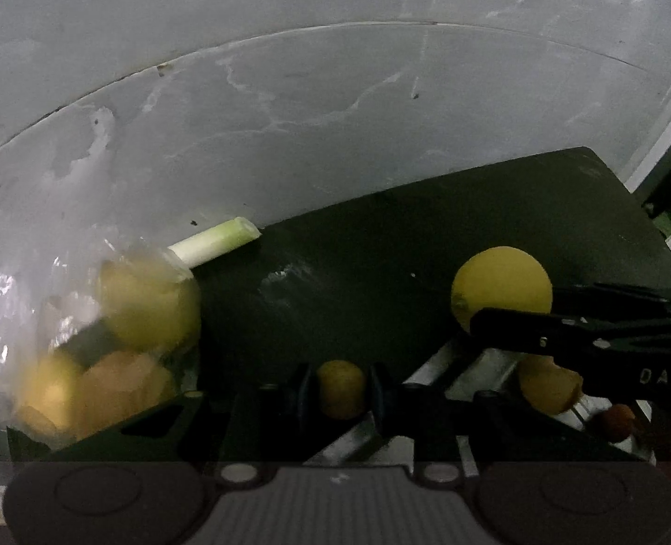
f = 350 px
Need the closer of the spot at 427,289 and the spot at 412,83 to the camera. spot at 412,83
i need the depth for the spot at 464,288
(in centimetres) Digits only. 17.3
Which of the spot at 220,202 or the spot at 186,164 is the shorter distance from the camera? spot at 186,164
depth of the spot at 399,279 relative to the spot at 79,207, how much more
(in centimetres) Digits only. 7.6
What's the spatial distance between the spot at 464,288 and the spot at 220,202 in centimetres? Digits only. 15.4
